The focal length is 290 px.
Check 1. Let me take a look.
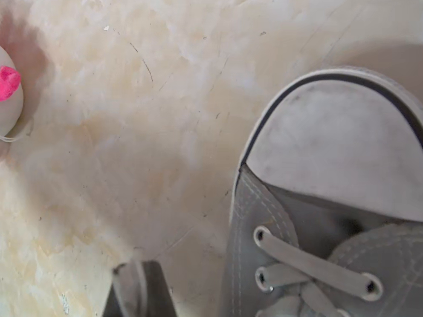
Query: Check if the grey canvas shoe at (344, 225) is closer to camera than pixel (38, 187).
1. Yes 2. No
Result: 1
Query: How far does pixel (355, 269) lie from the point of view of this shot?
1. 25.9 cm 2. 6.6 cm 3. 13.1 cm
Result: 3
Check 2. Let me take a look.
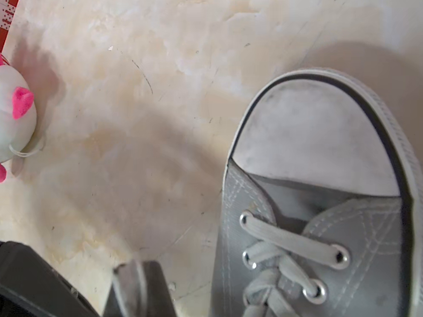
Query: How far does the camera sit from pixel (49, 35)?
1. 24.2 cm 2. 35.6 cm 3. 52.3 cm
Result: 2
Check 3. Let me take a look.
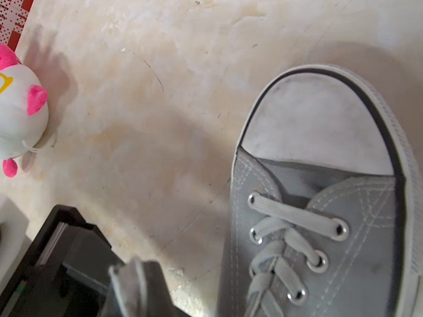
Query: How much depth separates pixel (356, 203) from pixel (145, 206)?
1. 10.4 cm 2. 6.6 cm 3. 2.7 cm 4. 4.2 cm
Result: 1
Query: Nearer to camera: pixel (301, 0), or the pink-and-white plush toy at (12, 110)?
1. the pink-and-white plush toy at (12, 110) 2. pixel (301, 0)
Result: 2
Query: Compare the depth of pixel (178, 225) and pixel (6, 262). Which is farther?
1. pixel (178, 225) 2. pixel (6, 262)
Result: 1
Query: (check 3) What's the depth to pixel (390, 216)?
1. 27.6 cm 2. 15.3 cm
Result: 2
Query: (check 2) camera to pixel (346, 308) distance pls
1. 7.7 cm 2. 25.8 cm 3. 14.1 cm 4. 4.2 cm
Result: 3
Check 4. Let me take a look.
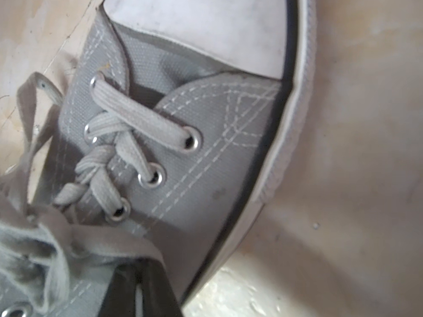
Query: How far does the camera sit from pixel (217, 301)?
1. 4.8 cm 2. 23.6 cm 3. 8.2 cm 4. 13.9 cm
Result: 4
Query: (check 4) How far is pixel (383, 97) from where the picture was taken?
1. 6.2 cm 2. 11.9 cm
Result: 2
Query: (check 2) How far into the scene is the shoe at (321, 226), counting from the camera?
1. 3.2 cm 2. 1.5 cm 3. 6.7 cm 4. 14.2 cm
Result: 4
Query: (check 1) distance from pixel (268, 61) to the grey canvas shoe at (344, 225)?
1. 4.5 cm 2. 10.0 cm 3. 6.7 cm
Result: 2
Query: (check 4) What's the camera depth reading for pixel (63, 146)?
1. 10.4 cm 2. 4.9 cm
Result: 1
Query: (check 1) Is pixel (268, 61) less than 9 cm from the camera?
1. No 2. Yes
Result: 1
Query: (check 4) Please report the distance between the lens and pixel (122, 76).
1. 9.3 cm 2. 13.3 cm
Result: 1
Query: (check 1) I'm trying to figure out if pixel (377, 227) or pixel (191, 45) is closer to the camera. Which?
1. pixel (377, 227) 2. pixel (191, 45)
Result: 1
